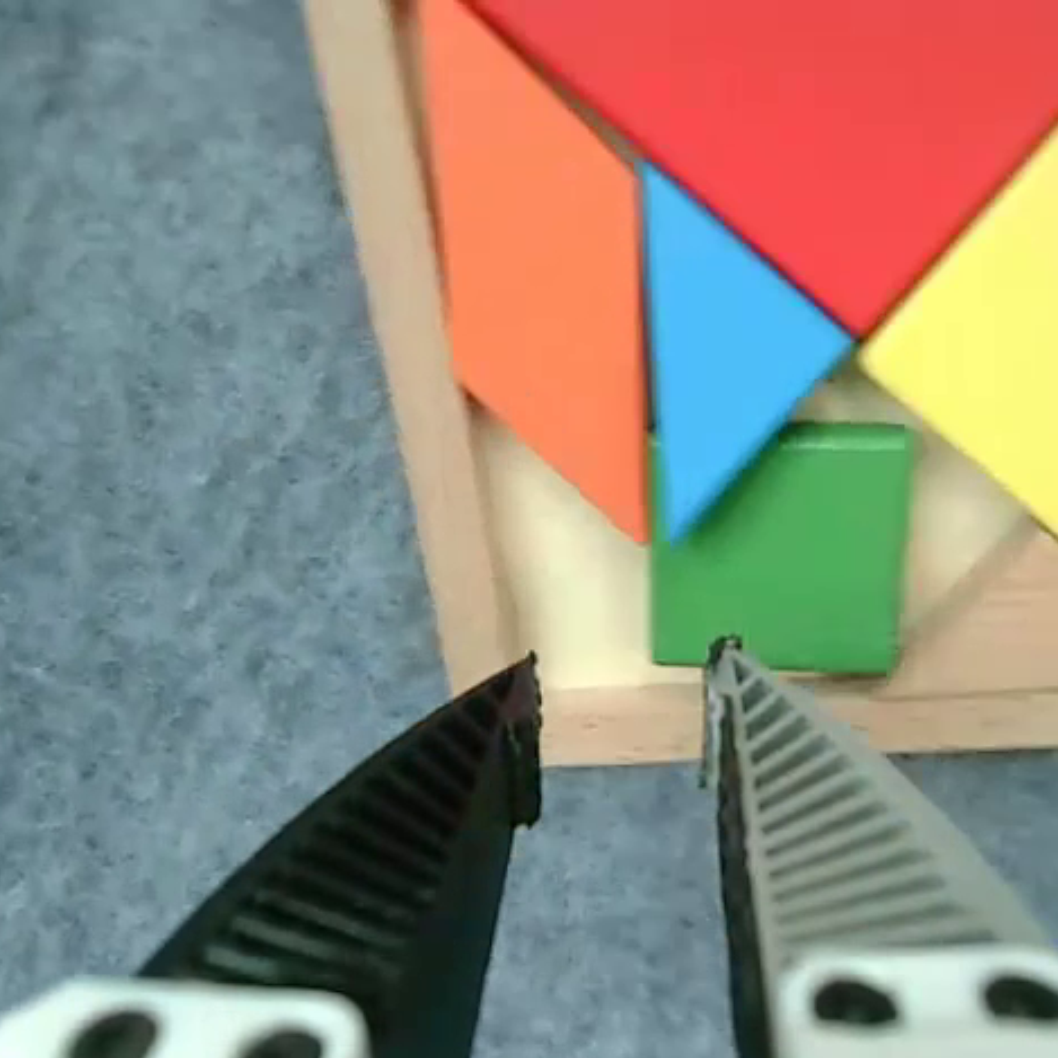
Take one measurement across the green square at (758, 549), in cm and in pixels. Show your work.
Actual size ≈ 3.4 cm
Opposite edges: (653, 549), (905, 549)
Size in pixels = 905 − 653 = 252 px
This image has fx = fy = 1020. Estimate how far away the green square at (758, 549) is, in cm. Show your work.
Distance = focal length × actual size ÷ size in pixels = 1020 × 3.4 ÷ 252 = 13.8 cm
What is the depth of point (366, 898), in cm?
8.9
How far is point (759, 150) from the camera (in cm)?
12.1
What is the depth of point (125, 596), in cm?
16.1
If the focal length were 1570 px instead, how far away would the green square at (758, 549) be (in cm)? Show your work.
Distance = focal length × actual size ÷ size in pixels = 1570 × 3.4 ÷ 252 = 21.2 cm
